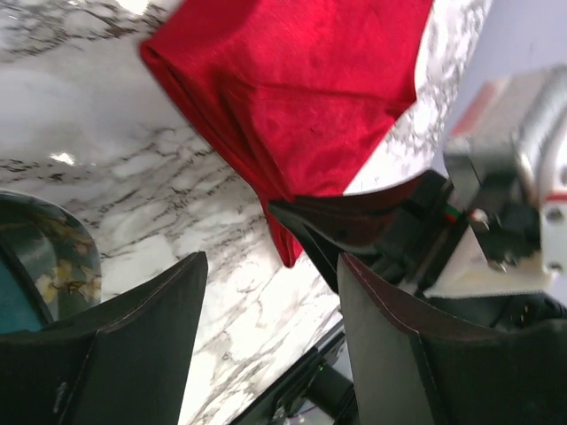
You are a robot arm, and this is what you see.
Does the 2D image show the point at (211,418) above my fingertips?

No.

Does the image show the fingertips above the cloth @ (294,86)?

No.

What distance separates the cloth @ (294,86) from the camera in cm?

22.4 cm.

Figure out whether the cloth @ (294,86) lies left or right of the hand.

Right.

